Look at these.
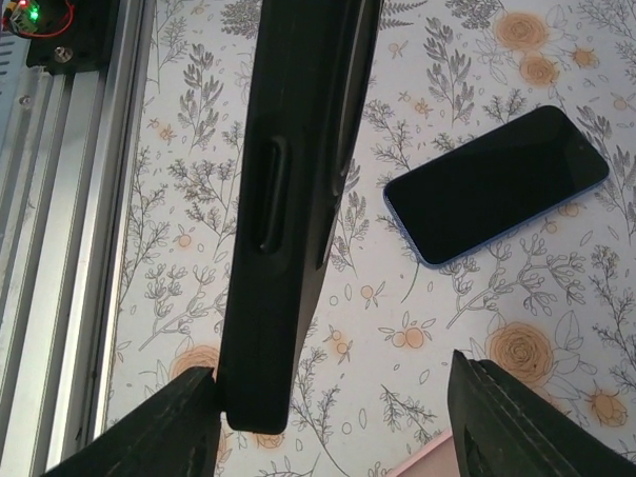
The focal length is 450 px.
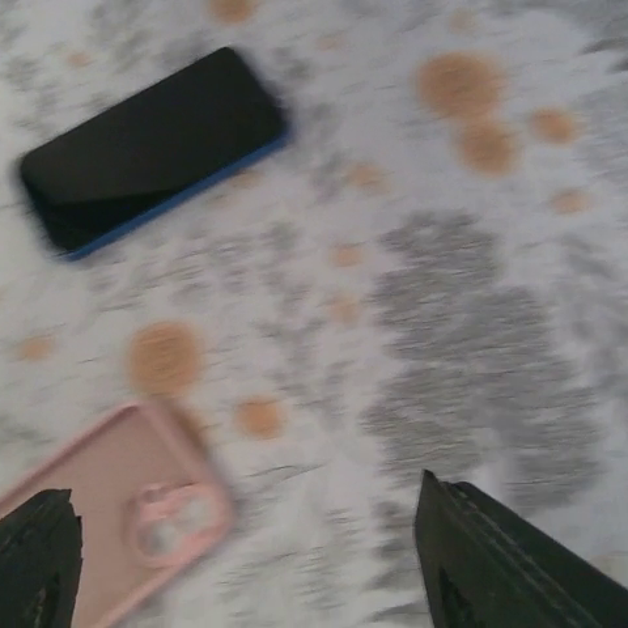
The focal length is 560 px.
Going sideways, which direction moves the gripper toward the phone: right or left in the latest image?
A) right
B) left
B

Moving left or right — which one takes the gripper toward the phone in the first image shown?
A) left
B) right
B

